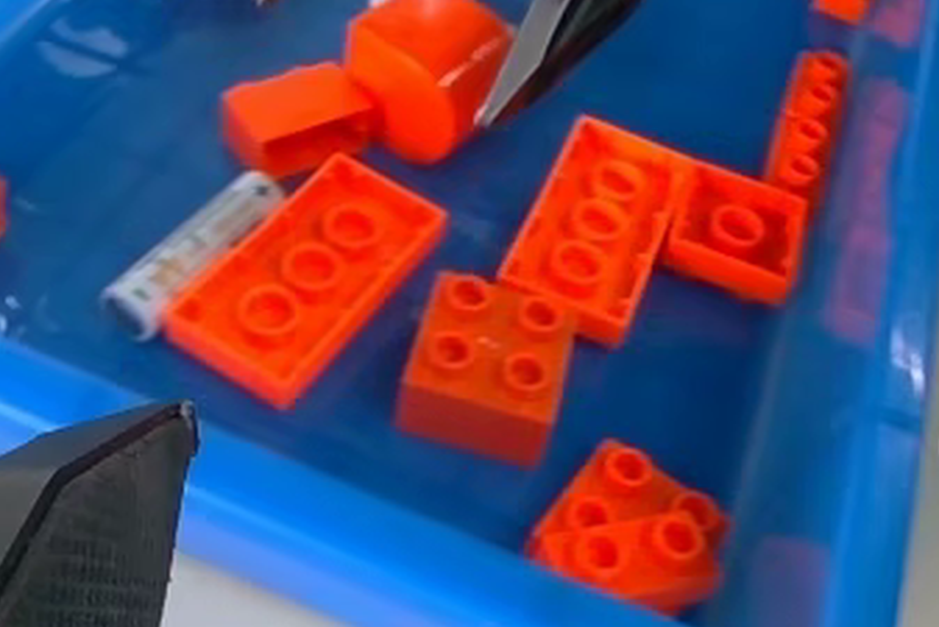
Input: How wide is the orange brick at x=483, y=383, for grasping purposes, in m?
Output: Just about 0.03 m.
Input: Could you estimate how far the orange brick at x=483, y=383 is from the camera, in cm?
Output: Maybe 21 cm.
